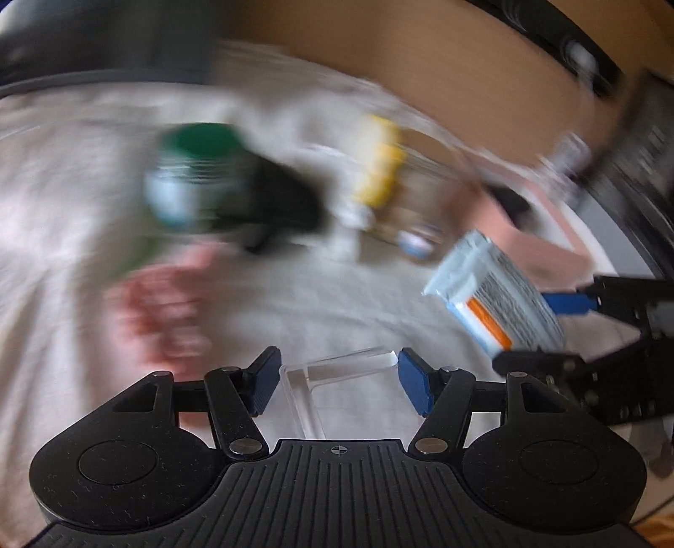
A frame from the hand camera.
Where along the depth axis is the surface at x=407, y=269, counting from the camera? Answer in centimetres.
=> About 30.3 cm.
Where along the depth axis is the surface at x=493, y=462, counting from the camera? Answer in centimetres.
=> About 5.2 cm.
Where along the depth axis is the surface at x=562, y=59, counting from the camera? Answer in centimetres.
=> About 32.7 cm.
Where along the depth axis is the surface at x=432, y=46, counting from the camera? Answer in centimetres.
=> About 36.4 cm.
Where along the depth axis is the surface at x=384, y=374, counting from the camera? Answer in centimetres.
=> About 21.9 cm.
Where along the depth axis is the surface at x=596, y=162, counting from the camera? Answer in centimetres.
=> About 43.6 cm.
